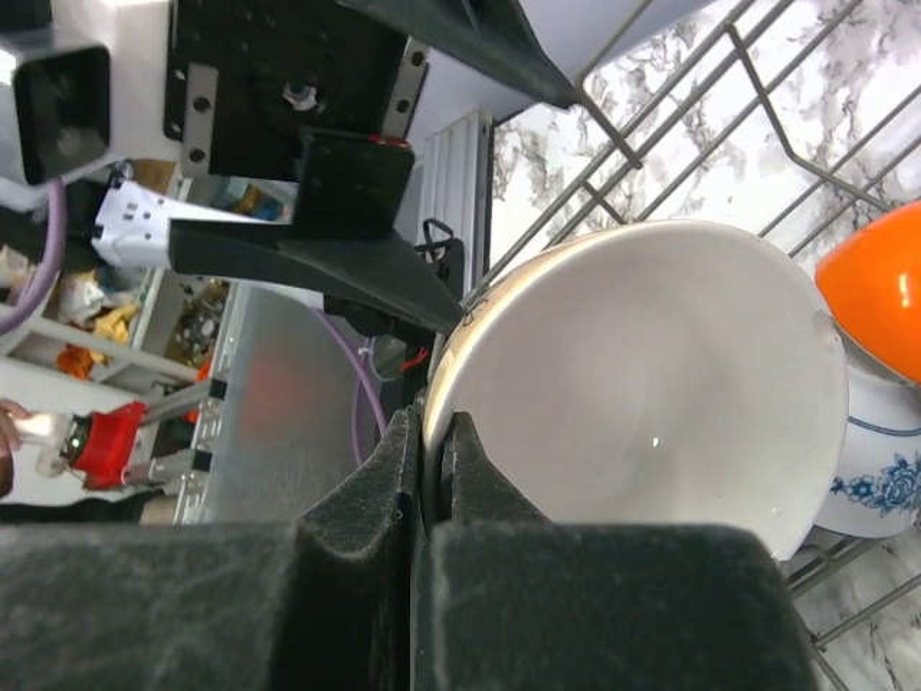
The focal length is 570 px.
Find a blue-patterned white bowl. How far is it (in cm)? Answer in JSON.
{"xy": [874, 495], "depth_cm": 22.8}
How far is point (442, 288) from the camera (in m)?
0.242
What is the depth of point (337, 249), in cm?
23.7
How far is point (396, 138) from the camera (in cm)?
24.7
